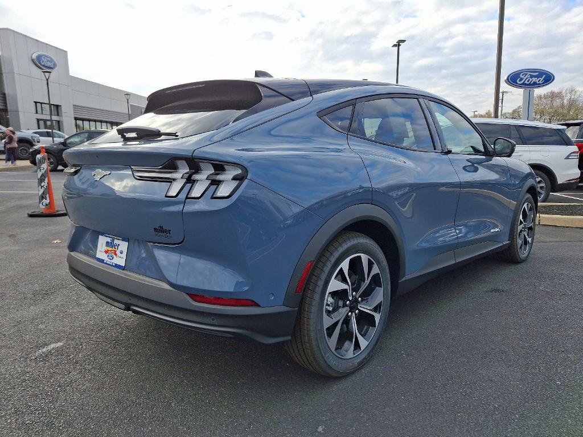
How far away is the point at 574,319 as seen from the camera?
3.18 meters

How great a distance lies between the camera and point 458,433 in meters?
1.95

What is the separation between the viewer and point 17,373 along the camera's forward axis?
2453mm

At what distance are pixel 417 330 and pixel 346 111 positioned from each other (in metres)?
1.59

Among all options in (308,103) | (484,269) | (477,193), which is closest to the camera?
(308,103)

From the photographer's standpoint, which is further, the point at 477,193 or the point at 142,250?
the point at 477,193

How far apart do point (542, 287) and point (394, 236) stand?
2.09 meters

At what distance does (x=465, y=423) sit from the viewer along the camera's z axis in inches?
79.4

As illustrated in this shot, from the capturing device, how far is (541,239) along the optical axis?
5809mm

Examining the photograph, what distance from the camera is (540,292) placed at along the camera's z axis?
375 centimetres

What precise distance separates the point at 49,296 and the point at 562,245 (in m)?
5.76

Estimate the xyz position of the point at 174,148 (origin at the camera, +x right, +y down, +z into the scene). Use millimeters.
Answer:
(-542, -326, 1996)

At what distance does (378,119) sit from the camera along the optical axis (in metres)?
2.83

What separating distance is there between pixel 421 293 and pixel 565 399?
161 centimetres

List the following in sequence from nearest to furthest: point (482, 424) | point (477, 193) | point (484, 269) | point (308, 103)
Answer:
point (482, 424)
point (308, 103)
point (477, 193)
point (484, 269)

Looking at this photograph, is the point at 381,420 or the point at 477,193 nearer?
the point at 381,420

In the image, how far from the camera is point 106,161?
2283 mm

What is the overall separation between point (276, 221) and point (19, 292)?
299 cm

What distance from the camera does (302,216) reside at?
2.05m

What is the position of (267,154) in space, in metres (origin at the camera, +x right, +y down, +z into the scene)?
(-0.11, -0.30, 2.04)

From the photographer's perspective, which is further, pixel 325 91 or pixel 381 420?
pixel 325 91

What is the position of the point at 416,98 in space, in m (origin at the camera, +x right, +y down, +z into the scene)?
(0.95, -0.92, 3.27)

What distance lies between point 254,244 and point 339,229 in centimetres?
52
